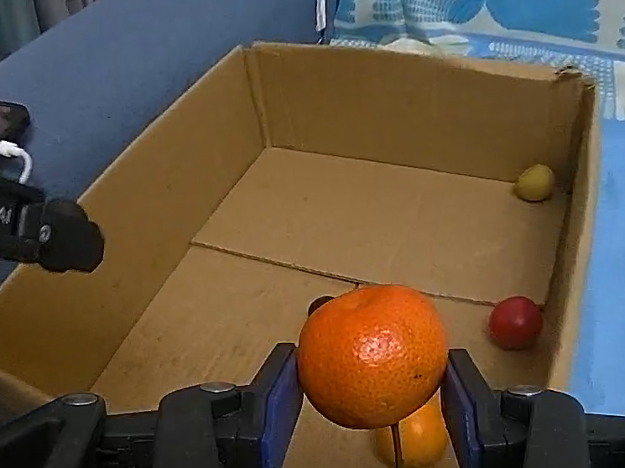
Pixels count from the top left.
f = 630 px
Question: Does moving the orange fruit near (x=372, y=351) a short way to the left in the image take it farther from the red fruit near (x=516, y=321)?
Answer: yes

Question: After mirroring the image left-to-right, is the red fruit near (x=516, y=321) on the left or right side?
Answer: left

Question: With equal real widths, which would appear narrower in the image: the red fruit near (x=516, y=321) or the orange fruit near (x=372, y=351)?
Answer: the red fruit

